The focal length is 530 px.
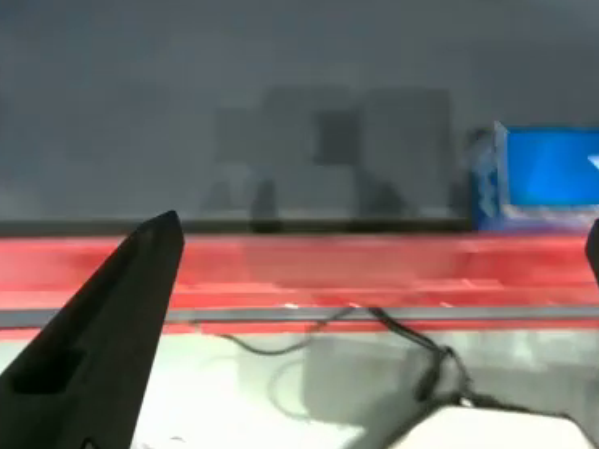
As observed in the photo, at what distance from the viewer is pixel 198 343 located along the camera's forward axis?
3.706ft

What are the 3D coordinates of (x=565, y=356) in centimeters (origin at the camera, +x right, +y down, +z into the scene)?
(58.7, 29.0, 109.0)

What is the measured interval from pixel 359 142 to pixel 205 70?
0.261ft

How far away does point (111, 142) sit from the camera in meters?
0.249

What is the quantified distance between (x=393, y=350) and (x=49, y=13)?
98.4 cm

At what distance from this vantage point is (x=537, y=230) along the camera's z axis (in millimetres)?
222

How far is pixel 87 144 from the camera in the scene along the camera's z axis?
0.250m

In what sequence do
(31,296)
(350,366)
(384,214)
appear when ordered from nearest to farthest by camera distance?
(384,214) < (31,296) < (350,366)

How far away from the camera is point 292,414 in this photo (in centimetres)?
112.7

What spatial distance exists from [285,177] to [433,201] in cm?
6.7

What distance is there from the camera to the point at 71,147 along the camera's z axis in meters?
0.250

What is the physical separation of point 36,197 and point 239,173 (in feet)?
0.298

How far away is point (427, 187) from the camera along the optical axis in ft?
0.771

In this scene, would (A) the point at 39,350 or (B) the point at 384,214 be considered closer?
(A) the point at 39,350

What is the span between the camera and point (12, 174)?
24.9 cm

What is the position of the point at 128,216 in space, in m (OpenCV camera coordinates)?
(-0.075, -0.003, 0.241)

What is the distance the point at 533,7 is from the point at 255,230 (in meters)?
0.172

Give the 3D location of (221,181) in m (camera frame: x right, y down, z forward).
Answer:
(-0.034, -0.019, 0.241)

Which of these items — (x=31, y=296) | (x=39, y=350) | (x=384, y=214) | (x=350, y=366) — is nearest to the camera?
(x=39, y=350)

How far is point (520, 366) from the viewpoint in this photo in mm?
1094

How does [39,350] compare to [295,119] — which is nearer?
[39,350]

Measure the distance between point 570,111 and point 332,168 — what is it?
4.55 inches

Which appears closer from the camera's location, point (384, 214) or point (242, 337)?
point (384, 214)
